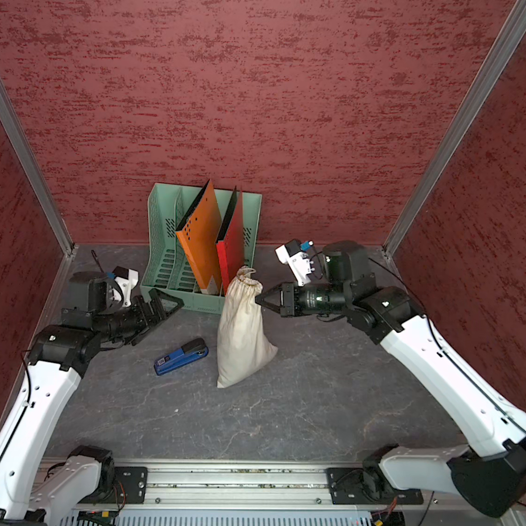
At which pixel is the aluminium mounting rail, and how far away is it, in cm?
(163, 485), 77.0 cm
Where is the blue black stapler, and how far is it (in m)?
(195, 349), 0.948 m
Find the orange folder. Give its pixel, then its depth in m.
(201, 229), 0.933 m
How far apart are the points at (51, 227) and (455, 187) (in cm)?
126.1
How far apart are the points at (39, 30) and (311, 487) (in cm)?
119.9
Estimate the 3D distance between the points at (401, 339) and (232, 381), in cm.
46.2
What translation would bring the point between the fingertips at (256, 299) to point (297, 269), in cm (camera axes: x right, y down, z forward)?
7.1, -6.1, -5.8
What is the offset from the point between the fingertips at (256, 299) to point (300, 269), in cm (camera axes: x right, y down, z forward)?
7.6, -6.1, -5.5
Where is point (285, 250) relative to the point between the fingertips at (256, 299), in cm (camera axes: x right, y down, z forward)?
5.0, -9.6, -4.4
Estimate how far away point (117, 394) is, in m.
0.887
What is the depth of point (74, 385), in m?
0.489
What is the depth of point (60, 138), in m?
0.954
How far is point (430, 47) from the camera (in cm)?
77.8
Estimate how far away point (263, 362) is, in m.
0.816
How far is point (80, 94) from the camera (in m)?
0.862
